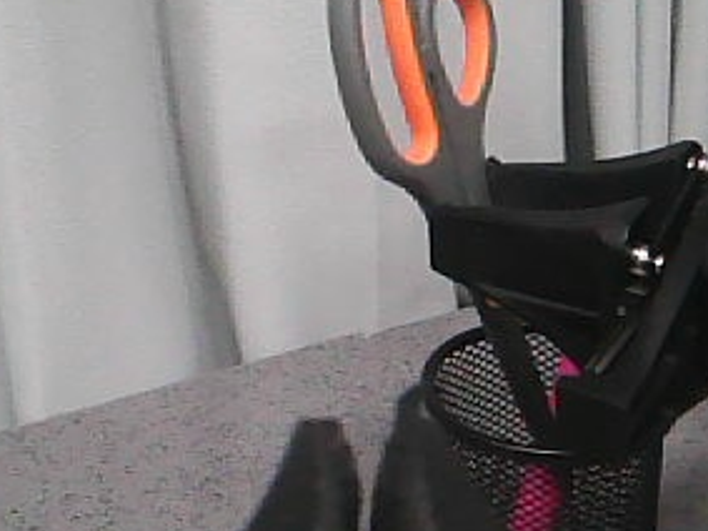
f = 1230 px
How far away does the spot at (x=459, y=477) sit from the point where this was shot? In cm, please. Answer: 10.0
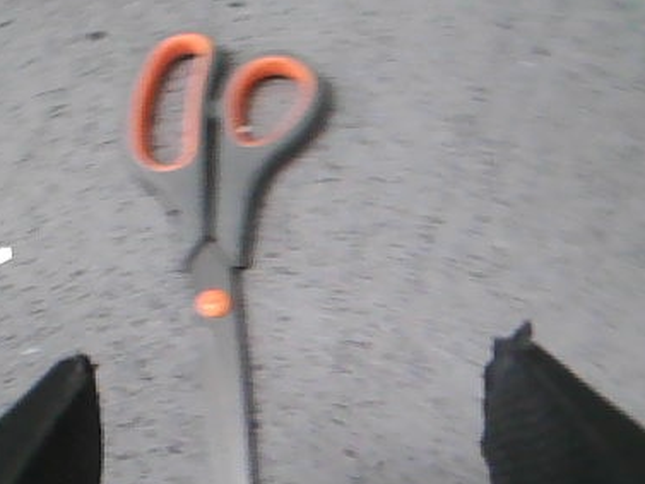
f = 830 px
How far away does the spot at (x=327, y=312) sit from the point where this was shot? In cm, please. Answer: 28.7
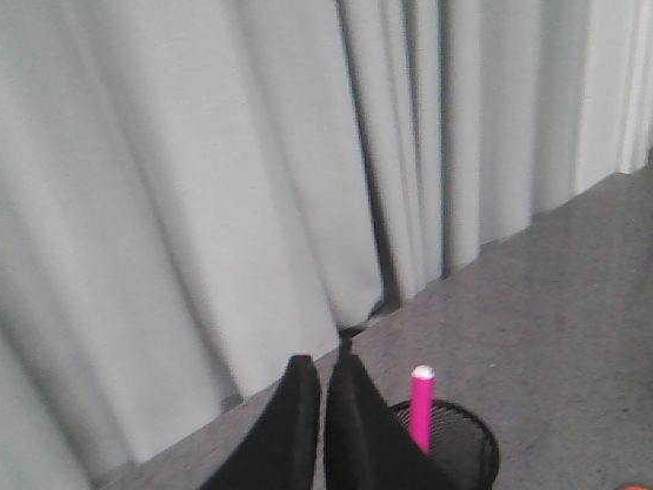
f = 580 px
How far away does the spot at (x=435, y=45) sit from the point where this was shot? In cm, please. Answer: 62.2
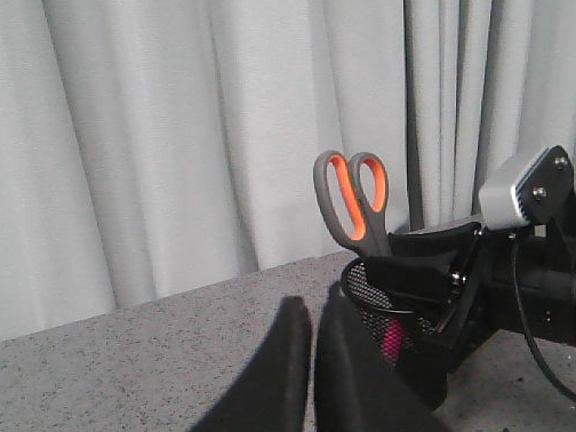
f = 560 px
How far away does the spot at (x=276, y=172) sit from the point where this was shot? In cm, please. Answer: 59.9
